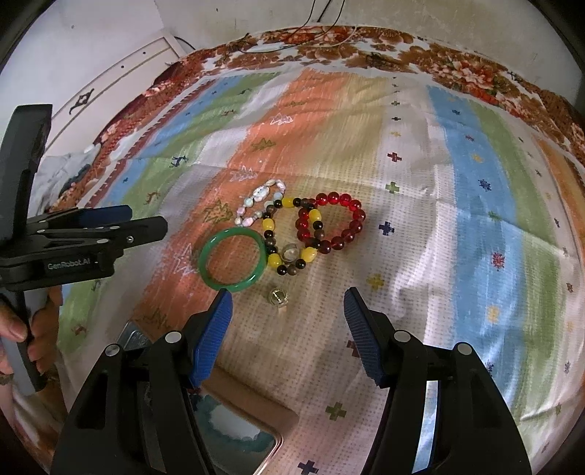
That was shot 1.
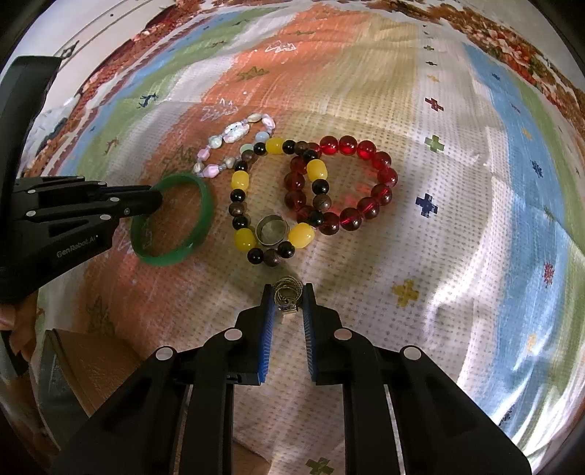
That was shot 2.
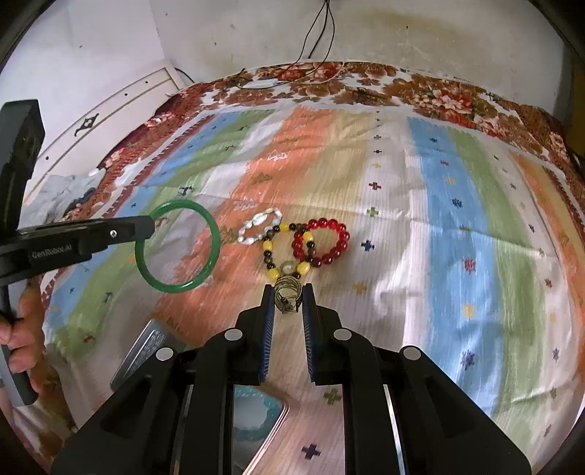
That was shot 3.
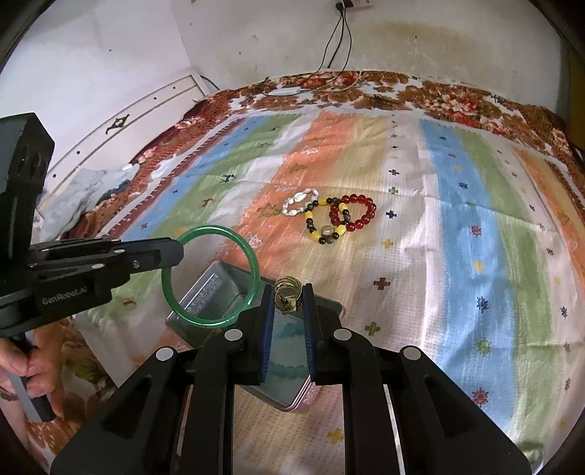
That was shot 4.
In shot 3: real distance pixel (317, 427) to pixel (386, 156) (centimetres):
42.2
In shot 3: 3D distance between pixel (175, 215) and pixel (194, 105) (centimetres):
72.0
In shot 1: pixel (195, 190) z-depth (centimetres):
29.1
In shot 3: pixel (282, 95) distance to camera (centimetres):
68.6
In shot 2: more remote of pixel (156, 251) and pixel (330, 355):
pixel (156, 251)
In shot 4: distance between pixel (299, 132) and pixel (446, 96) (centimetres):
63.8
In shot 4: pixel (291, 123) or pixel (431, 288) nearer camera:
pixel (431, 288)
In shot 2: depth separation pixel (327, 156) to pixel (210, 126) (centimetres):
2.7
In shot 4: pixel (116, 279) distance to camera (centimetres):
9.1
